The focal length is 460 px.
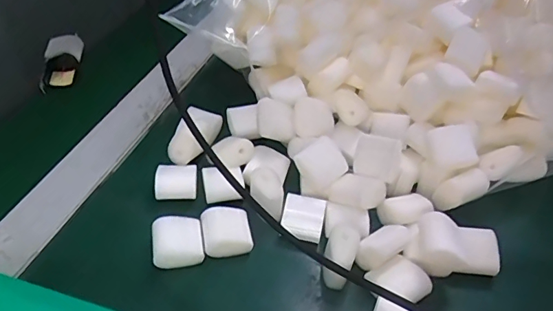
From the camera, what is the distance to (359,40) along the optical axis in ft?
1.40

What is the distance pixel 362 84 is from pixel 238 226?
7.55 inches

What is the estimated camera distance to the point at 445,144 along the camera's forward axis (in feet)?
1.28

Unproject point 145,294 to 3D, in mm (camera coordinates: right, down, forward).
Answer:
(-97, 103, 341)

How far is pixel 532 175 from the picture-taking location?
0.40 m

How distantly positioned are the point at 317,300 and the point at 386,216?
9.1 centimetres

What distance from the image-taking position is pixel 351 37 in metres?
0.43

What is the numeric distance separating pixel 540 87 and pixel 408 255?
0.637 feet

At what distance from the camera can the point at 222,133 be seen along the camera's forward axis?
46.6 centimetres

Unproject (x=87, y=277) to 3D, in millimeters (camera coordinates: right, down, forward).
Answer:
(-144, 93, 352)

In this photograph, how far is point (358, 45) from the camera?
42.7 cm

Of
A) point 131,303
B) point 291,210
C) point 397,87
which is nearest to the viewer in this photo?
point 131,303

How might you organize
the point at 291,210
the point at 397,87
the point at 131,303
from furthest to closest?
the point at 397,87
the point at 291,210
the point at 131,303

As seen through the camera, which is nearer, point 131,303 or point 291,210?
point 131,303

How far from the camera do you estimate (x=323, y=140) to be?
38.9cm

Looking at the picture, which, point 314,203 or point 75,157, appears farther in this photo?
point 75,157

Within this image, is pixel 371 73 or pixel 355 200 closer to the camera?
pixel 355 200

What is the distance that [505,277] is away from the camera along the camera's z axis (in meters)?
0.36

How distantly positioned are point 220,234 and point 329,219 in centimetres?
8.6

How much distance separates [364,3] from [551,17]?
161 mm

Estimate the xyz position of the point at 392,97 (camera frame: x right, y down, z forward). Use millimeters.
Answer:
(110, -55, 436)

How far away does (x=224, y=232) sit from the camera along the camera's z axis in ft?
1.16

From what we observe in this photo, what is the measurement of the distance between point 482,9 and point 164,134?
29.7 cm
